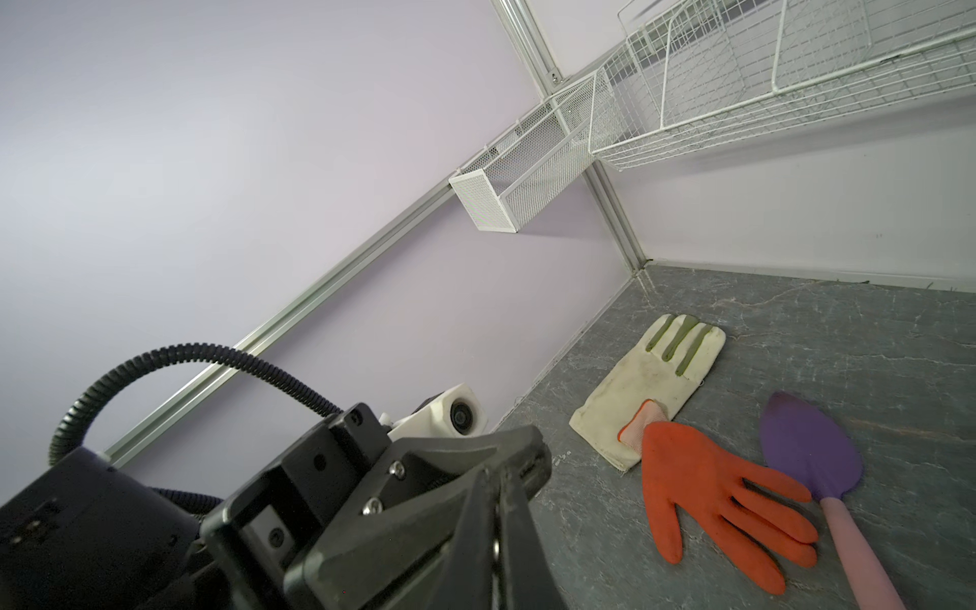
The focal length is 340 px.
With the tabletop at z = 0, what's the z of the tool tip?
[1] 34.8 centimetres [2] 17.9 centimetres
[1] 34.8 centimetres
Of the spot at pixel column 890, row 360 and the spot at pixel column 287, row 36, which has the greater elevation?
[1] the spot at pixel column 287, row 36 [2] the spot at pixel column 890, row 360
[1] the spot at pixel column 287, row 36
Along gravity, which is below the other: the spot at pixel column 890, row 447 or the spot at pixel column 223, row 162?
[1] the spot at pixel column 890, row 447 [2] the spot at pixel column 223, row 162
[1] the spot at pixel column 890, row 447
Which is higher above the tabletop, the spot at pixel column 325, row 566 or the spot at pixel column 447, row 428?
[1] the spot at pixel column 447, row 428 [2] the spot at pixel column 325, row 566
[2] the spot at pixel column 325, row 566
